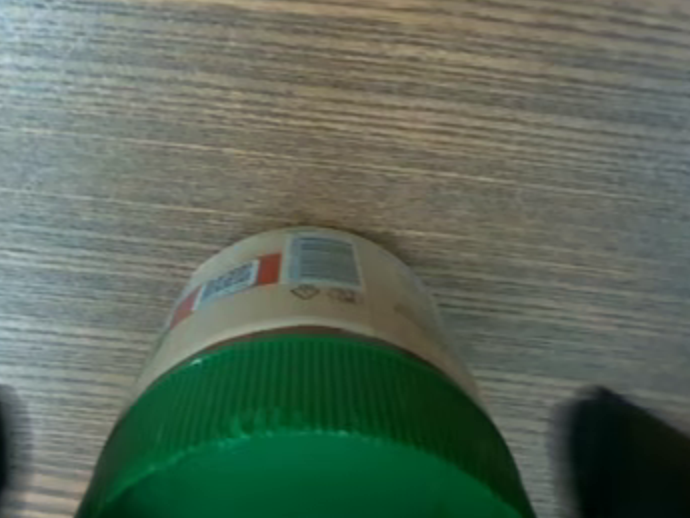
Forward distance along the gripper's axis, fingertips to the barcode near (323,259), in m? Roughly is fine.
0.04
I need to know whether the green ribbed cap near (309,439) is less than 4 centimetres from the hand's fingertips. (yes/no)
yes
